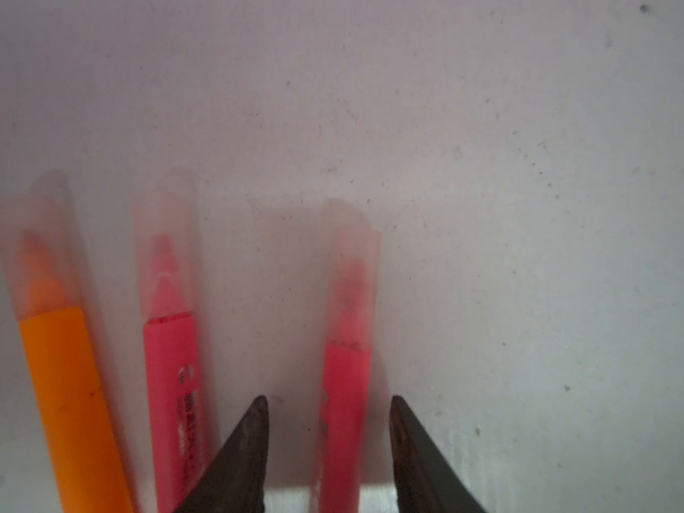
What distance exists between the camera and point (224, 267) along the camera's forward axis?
9.9cm

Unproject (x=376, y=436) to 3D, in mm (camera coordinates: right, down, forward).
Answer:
(12, 60, 103)

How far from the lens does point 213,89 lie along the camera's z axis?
0.328 feet

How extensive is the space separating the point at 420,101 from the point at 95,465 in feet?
0.517

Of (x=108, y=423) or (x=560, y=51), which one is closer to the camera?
(x=108, y=423)

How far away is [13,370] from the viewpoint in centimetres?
9.2

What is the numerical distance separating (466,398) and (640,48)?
0.461 ft

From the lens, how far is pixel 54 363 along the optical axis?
8.4 cm

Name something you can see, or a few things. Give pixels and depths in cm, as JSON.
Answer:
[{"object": "pen cap", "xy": [352, 267], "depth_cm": 10.3}, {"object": "orange capped pen", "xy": [66, 400], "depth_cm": 8.5}, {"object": "pink pen", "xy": [344, 400], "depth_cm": 9.4}]

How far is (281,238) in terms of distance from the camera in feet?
0.332

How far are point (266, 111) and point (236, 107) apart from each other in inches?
0.42

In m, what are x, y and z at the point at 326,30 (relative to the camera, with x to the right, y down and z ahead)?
(-0.006, -0.078, 0.105)

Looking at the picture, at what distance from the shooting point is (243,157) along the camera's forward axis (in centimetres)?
10.0

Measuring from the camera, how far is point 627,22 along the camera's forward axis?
0.376ft

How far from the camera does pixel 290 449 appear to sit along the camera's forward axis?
0.100 metres

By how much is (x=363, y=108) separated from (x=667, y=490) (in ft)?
0.552
